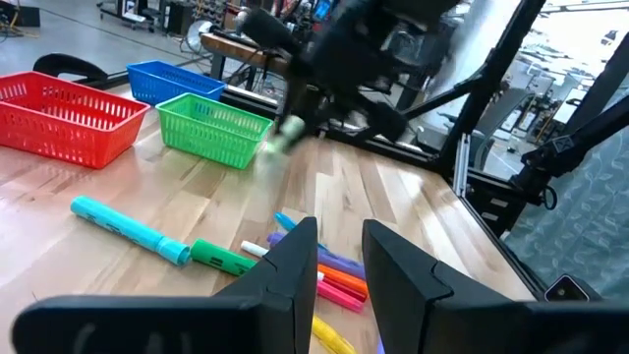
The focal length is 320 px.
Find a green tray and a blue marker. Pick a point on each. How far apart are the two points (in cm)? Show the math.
Green tray: pixel (210, 129), depth: about 45.2 cm
Blue marker: pixel (90, 209), depth: about 29.9 cm
Gap across the image: about 11.9 cm
Depth gap = 45.2 - 29.9 = 15.3 cm
Distance = sqrt(gap across the image^2 + depth gap^2) = sqrt(11.9^2 + 15.3^2) = 19.4 cm
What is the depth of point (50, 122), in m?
0.348
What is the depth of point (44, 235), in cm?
27.8
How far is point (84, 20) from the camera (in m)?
3.436
